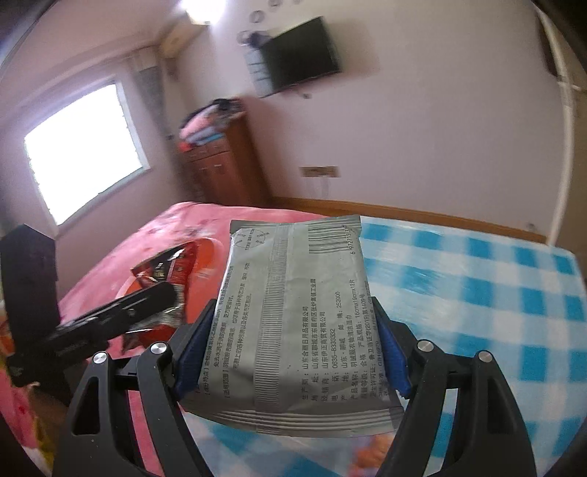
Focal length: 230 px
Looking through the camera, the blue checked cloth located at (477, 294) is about 26.4 cm away.
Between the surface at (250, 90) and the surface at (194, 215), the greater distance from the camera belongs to the surface at (250, 90).
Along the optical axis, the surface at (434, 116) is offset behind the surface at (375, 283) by 59.7 cm.
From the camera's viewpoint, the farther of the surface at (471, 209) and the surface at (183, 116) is the surface at (183, 116).
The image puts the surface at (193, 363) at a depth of 7.6 cm.
